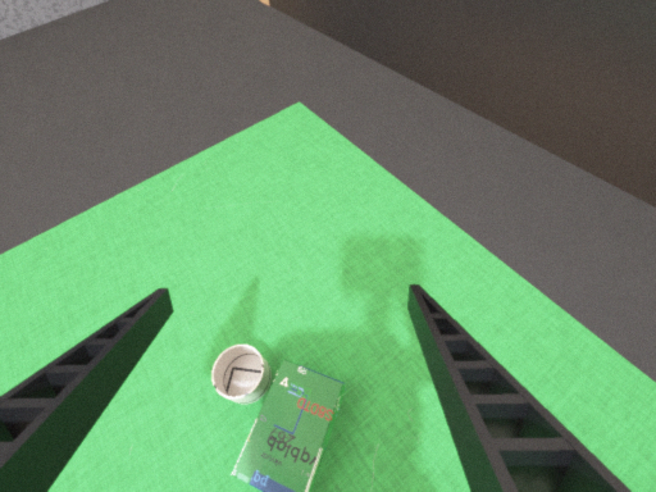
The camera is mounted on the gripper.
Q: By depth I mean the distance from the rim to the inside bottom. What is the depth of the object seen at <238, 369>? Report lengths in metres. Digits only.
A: 0.022
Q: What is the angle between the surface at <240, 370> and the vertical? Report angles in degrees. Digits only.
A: 90
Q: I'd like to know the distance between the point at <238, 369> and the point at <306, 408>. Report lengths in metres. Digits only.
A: 0.066
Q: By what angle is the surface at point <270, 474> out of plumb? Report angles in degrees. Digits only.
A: 90
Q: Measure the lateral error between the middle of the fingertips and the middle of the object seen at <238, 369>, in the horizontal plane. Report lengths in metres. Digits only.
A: 0.052
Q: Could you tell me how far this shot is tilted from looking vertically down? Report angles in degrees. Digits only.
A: 33
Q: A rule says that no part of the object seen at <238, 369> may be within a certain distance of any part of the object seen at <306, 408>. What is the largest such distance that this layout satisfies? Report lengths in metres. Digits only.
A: 0.009
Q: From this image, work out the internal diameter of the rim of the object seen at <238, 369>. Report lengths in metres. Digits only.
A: 0.032
